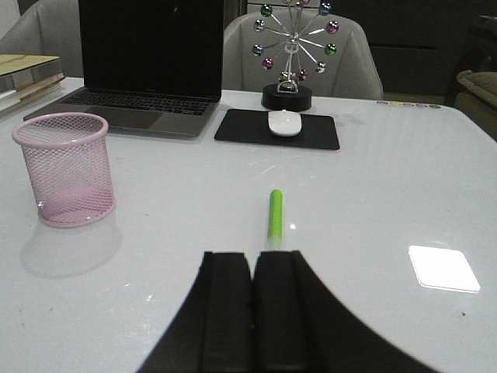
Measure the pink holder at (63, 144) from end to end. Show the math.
Physical span ~ 12.6 cm
Edges: (58, 114), (69, 226)
Apparent span = sqrt((69 - 58)**2 + (226 - 114)**2) = 113 px
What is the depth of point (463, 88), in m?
1.771
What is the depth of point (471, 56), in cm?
192.7
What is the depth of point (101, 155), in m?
0.406
